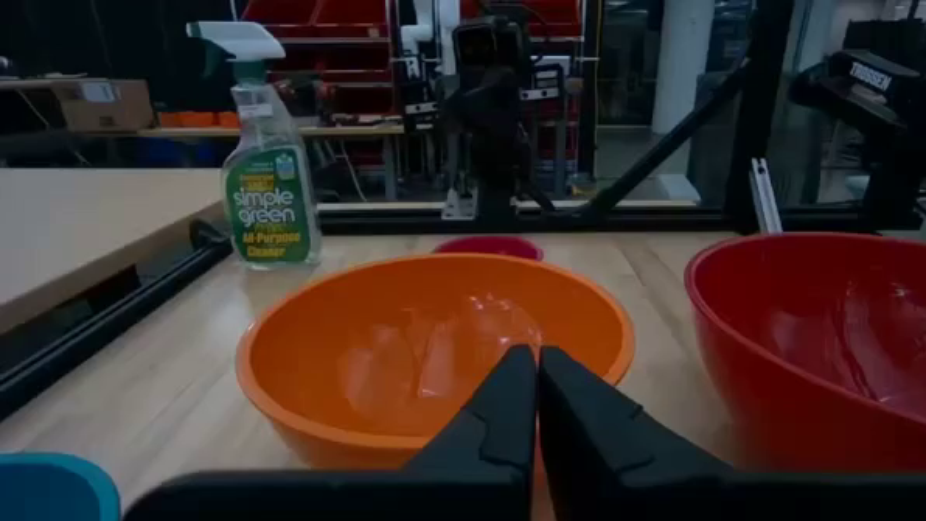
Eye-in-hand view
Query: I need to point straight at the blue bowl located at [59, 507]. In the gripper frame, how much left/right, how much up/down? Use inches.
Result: It's 8.6 inches left and 4.8 inches down.
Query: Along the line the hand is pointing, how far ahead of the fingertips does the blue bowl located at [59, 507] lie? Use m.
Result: Around 0.087 meters to go.
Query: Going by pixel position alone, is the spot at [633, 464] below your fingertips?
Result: Yes.
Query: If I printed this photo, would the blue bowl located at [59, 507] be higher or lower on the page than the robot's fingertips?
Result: In the photo, the blue bowl located at [59, 507] appears lower than the robot's fingertips.
